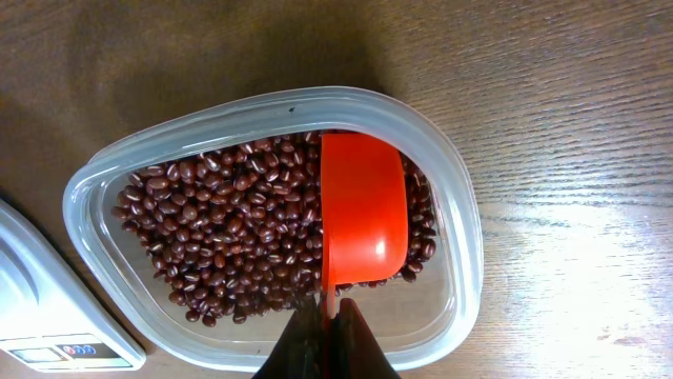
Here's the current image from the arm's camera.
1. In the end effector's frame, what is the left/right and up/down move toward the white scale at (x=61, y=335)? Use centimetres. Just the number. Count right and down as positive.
[-24.1, +17.0]
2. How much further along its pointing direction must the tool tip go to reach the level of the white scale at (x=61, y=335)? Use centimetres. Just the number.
14.4
